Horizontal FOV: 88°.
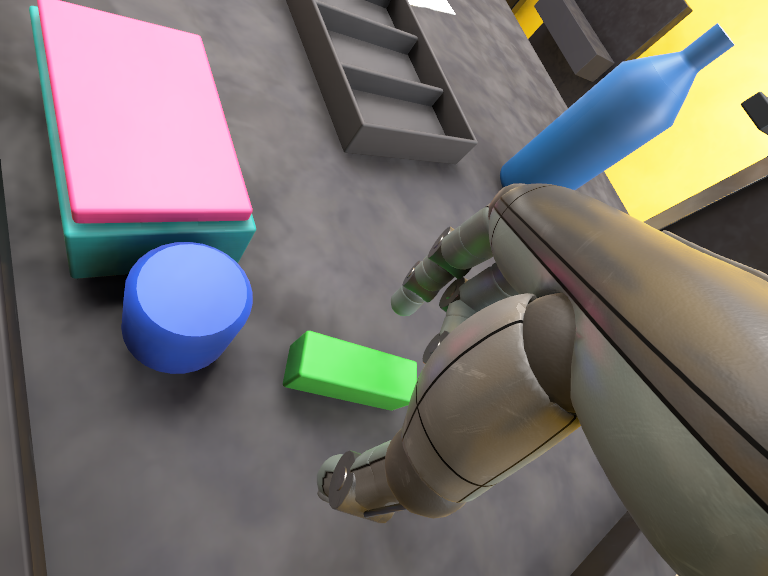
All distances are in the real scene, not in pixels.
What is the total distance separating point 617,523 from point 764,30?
2.066 metres

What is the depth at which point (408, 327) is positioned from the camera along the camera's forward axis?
292 mm

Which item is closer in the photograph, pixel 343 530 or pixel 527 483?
pixel 343 530

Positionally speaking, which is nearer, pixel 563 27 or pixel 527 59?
pixel 527 59

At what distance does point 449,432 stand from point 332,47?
0.334 metres

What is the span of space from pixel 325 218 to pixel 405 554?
8.60 inches

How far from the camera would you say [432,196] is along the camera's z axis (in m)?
0.373

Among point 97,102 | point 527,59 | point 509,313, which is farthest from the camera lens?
point 527,59

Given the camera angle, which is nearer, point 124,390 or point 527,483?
point 124,390

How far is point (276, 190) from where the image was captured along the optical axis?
27.9 centimetres

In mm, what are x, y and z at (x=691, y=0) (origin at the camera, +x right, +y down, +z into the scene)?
(1274, -1191, 1653)

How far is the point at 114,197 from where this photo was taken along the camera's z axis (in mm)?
167

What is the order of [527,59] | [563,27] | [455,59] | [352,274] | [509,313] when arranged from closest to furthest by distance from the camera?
[509,313], [352,274], [455,59], [527,59], [563,27]

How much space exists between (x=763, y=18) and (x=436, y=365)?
2.237 meters

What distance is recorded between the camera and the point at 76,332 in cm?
18.4

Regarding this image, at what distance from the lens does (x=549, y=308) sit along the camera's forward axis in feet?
0.281

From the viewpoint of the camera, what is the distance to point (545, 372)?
0.082 metres

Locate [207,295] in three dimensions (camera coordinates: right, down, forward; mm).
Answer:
(-77, 3, 174)

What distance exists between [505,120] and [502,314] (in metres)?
0.510

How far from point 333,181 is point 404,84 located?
0.476ft

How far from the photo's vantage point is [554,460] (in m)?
0.315

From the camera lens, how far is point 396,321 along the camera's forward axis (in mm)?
288

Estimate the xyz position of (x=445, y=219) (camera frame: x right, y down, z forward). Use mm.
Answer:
(57, -63, 369)
